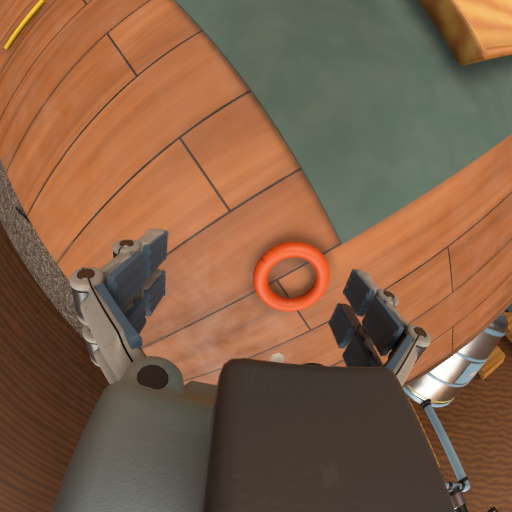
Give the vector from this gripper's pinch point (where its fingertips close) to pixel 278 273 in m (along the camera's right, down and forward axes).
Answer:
(0.024, 0.002, 0.102)

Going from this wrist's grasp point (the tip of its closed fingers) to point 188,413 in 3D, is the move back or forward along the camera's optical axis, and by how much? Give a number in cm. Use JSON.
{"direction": "back", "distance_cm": 11.0}

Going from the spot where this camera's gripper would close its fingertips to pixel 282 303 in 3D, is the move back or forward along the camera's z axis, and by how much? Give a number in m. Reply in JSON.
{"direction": "forward", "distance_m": 0.101}

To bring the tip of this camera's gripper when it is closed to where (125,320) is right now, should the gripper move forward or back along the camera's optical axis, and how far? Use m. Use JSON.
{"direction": "back", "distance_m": 0.088}

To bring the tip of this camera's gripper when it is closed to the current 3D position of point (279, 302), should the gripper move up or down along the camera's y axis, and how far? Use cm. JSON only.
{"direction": "down", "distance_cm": 3.3}

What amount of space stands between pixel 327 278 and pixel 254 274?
0.254 feet

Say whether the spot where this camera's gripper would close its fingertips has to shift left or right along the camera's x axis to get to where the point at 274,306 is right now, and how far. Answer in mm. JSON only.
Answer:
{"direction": "right", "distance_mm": 20}

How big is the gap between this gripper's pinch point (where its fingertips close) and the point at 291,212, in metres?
0.103

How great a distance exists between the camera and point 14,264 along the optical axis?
1021 millimetres

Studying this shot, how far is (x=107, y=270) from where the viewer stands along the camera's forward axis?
3.28 inches

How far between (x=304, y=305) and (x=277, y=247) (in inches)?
2.93

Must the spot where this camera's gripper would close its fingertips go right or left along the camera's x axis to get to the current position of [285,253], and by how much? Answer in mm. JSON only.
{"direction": "right", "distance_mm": 28}

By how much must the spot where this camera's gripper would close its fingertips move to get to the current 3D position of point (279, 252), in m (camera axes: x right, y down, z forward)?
(0.023, -0.021, 0.076)

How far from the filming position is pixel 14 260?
40.54 inches

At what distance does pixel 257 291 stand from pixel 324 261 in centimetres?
7.7

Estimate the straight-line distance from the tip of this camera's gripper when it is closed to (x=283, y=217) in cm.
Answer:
9.9

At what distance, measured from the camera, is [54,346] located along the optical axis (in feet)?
3.581

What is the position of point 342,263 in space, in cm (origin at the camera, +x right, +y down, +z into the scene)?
(9.7, 0.8, 24.6)

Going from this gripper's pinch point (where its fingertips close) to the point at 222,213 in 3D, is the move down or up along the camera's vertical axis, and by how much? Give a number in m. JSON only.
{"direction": "up", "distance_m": 0.059}

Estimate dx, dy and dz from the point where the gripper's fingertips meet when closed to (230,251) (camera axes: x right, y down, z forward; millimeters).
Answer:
(-27, -22, 92)
